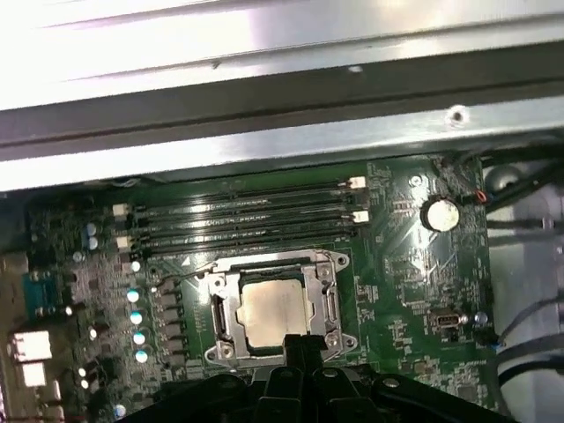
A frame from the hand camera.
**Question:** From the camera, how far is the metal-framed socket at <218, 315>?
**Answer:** 23 cm

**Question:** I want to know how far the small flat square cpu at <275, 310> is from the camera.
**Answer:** 23 cm

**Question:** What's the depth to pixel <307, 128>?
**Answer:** 8 cm

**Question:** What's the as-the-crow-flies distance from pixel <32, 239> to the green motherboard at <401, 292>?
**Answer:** 25 cm

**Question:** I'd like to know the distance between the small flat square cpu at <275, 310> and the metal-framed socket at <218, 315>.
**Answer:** 4 cm

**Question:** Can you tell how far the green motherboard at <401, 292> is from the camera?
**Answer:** 23 cm

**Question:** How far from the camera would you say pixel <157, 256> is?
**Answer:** 24 cm

